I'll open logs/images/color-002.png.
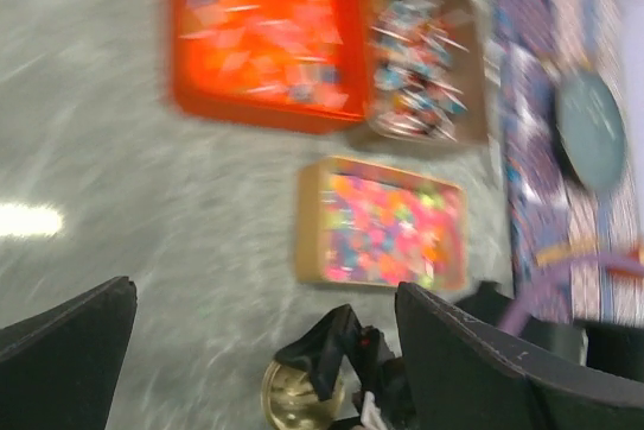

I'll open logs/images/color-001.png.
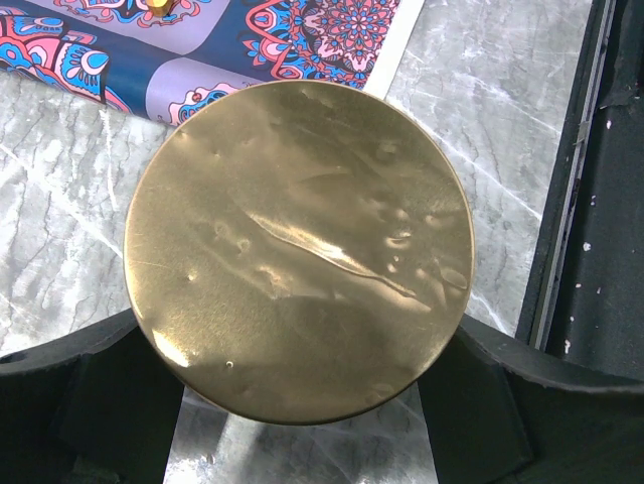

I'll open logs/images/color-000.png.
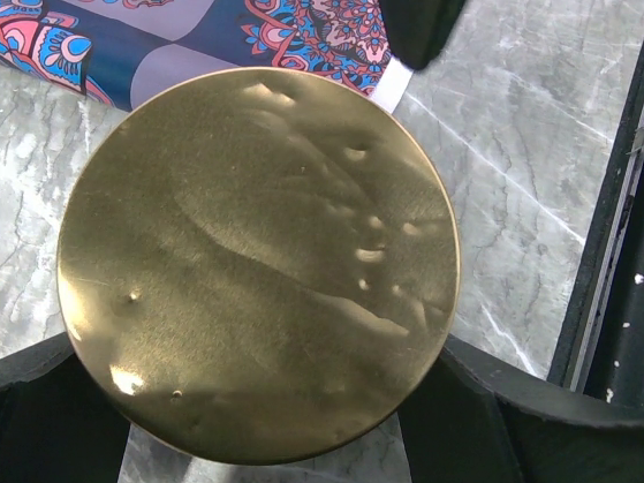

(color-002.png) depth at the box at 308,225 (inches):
17.0
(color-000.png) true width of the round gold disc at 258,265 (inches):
3.1
